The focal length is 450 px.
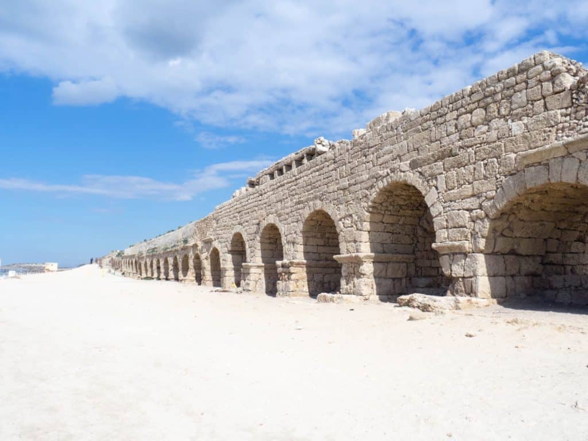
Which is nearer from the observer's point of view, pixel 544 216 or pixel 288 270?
pixel 544 216

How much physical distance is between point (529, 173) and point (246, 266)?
995cm

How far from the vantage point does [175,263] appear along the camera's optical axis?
28.7m

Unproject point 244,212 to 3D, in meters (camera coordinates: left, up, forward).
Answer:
(1.64, 0.26, 14.95)

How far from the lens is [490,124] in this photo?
6262 mm

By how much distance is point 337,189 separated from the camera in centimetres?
955

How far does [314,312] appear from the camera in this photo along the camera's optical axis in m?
7.72

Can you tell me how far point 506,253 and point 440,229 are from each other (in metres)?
0.96

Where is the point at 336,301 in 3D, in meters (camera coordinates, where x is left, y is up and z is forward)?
(-0.81, -1.56, 8.72)

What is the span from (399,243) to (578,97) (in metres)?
4.34

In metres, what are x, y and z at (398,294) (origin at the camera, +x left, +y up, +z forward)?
(-2.02, -1.44, 8.77)

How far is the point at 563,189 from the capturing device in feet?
19.2

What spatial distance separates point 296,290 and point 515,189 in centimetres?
647

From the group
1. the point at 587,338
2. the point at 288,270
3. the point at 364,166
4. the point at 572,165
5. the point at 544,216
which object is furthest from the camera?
the point at 288,270

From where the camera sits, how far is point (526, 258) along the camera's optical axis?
21.7ft

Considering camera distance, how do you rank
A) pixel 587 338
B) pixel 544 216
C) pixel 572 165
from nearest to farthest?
pixel 587 338
pixel 572 165
pixel 544 216

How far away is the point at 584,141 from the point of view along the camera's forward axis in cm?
506

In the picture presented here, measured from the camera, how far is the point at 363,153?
8812 mm

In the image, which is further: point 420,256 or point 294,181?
point 294,181

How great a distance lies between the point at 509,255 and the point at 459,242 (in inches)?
29.1

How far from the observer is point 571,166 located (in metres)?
5.20

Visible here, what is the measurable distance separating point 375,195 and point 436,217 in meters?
1.61
